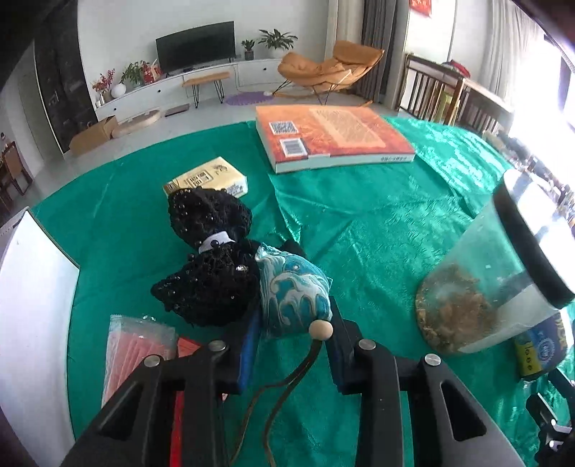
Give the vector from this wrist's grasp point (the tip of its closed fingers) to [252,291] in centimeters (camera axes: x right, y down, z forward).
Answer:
(-2.3, -0.8, 0.1)

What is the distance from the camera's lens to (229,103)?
174.6cm

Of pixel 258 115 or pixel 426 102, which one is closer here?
pixel 258 115

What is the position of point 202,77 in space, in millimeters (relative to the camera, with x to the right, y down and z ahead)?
(-894, -1721, 1627)

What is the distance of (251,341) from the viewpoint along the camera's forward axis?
86mm

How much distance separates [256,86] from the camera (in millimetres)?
1934

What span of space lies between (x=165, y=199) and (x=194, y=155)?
0.089 meters

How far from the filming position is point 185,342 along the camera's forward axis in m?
0.110

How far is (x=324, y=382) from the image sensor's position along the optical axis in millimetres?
121

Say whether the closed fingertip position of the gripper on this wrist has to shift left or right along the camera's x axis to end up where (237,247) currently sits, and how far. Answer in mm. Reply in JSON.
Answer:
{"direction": "left", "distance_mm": 34}

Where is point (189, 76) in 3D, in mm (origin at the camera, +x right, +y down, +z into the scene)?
(-1047, -1775, 1615)

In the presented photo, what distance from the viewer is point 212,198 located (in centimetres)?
15.3

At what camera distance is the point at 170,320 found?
0.142 meters

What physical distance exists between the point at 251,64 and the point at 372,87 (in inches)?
52.00

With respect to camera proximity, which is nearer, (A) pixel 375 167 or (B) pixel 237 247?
(B) pixel 237 247

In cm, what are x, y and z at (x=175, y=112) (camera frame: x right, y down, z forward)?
(-116.9, -136.4, 171.7)

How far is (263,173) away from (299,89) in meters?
2.168

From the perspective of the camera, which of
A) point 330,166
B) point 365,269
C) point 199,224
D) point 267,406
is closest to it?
point 267,406

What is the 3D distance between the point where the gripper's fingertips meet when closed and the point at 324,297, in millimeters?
34

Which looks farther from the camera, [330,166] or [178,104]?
[178,104]

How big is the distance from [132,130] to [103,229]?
228.3 centimetres

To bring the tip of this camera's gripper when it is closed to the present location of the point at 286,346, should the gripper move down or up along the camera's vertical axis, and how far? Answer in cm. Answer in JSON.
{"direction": "down", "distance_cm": 3.1}

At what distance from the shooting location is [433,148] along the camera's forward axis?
312mm

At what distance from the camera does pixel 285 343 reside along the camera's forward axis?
0.449 ft

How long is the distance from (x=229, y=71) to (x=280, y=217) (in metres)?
2.447

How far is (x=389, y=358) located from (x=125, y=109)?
9.497 feet

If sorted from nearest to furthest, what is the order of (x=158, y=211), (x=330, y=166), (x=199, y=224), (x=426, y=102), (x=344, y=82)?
(x=199, y=224) → (x=158, y=211) → (x=330, y=166) → (x=344, y=82) → (x=426, y=102)
